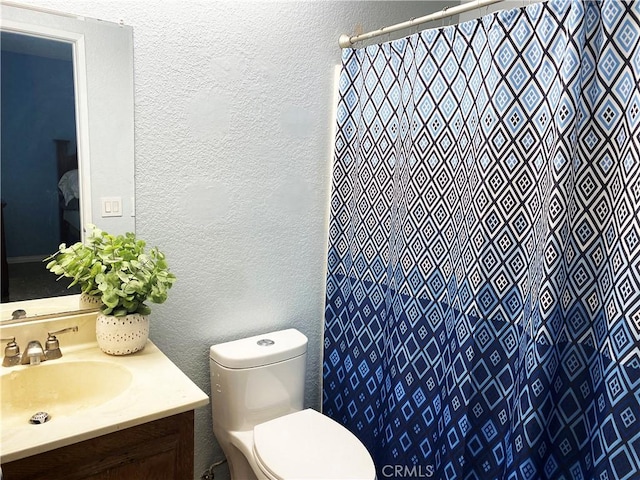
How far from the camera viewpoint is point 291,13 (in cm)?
181

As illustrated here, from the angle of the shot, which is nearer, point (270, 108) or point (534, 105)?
point (534, 105)

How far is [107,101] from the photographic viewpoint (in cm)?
147

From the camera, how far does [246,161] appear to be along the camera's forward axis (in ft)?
5.86

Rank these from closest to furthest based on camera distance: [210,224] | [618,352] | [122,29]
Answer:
[618,352] < [122,29] < [210,224]

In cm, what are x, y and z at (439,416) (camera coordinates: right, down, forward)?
(44, 64, 168)

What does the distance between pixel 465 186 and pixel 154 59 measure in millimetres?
1121

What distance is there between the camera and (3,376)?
4.16 ft

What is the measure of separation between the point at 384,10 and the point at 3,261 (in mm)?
1811

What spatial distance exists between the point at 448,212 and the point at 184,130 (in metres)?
0.97

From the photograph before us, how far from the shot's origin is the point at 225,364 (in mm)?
1709

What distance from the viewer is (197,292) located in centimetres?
176

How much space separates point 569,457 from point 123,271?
1.44m

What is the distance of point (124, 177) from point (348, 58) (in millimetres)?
1020

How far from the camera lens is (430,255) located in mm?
1657

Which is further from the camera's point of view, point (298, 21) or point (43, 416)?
point (298, 21)

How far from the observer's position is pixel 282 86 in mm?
1828

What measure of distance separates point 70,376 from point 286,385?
0.78m

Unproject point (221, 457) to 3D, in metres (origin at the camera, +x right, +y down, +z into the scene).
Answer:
(-0.41, 0.90, 1.91)

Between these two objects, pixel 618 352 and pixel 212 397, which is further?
pixel 212 397

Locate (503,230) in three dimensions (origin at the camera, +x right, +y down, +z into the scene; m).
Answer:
(0.57, -0.03, 1.43)

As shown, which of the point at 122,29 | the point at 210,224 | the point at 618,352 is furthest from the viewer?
the point at 210,224

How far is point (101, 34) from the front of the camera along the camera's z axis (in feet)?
4.72
